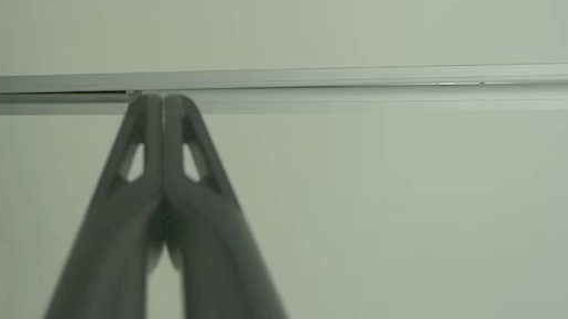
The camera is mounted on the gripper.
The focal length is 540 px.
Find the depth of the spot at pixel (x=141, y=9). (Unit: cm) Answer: It's roughly 66.2 cm from the lens.
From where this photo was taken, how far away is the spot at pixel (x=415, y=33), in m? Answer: I'd estimate 0.752 m.
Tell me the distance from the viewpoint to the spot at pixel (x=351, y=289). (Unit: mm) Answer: It's roughly 995 mm from the lens.
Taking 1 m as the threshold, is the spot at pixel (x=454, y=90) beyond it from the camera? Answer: No.
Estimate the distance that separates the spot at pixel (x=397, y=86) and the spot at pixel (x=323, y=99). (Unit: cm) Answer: Close to 10.6 cm.
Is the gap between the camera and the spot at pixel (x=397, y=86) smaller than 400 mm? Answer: No.
